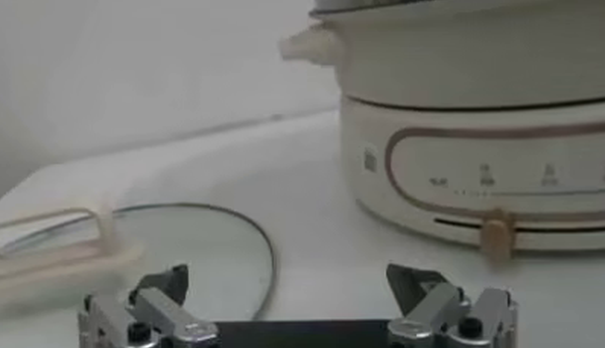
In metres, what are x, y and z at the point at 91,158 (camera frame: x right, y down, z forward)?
(-0.300, -0.021, 0.687)

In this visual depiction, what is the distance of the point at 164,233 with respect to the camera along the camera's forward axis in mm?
408

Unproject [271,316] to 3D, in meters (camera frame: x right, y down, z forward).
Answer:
(-0.018, 0.081, 0.285)

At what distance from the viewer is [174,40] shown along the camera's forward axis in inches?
26.02

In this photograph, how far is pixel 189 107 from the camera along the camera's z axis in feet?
2.29

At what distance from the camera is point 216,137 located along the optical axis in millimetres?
674

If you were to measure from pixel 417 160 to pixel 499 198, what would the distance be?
0.05 metres

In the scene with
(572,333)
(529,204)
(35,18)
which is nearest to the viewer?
(572,333)

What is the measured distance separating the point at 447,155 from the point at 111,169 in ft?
1.53

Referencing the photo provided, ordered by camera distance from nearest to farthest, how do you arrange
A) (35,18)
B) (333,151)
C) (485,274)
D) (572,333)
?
(572,333) → (485,274) → (333,151) → (35,18)

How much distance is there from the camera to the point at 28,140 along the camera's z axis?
27.16 inches

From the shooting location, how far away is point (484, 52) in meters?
0.25

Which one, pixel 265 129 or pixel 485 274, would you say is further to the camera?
pixel 265 129

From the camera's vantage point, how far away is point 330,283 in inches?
12.09

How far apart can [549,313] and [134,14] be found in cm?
59.0

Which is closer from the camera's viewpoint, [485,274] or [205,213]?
[485,274]

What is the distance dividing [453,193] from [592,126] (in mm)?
74

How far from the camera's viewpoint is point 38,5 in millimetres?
625

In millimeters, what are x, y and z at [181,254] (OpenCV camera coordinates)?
(-91, 60, 368)

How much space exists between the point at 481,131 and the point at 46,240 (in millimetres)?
376

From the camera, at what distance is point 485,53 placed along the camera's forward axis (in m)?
0.25

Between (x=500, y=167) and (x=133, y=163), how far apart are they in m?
0.49
